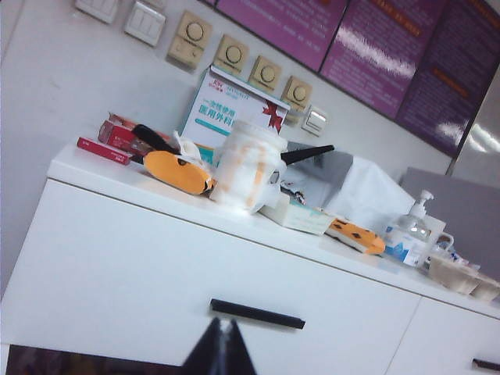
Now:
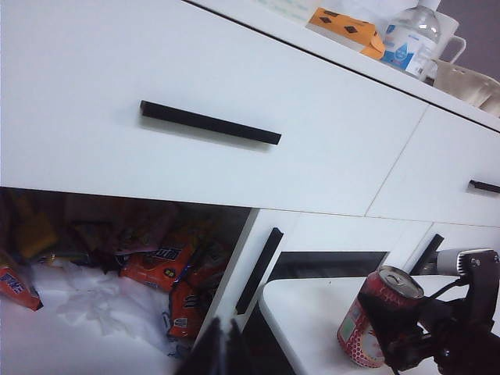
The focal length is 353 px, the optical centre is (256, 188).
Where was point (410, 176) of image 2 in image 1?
[415, 354]
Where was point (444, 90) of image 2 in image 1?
[437, 279]
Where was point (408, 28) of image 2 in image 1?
[402, 231]
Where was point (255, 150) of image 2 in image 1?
[286, 332]
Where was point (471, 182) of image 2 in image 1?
[474, 361]
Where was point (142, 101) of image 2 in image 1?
[212, 299]
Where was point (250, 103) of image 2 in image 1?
[284, 298]
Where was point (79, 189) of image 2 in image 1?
[159, 360]
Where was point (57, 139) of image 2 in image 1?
[155, 325]
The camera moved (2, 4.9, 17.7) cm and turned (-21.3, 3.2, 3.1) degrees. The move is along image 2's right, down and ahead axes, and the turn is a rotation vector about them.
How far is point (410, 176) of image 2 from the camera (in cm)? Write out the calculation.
Match in image 1: (415, 354)
Lens distortion: small
Without the rotation = (415, 354) rotated by (21.3, -3.2, -3.1) degrees = (383, 203)
Disparity in x = 383 - 410 = -27 px
Pixels from centre = 383 - 256 = 127 px
Depth = (focal length * move right - pixels from centre * move ahead) / disparity = (353 * 2 - 127 * 17.7) / (-27) = (706 - 2247.9) / (-27) = -1541.9 / (-27) = 57.1 cm
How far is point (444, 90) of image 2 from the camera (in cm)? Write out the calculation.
Match in image 1: (437, 279)
Lens distortion: small
Without the rotation = (437, 279) rotated by (21.3, -3.2, -3.1) degrees = (410, 136)
Disparity in y = 136 - 90 = 46 px
Pixels from centre = 136 - 188 = -52 px
Depth = (focal length * move down - pixels from centre * move ahead) / disparity = (353 * 4.9 - (-52) * 17.7) / 46 = (1729.7 - (-920.4)) / 46 = 2650.1 / 46 = 57.6 cm
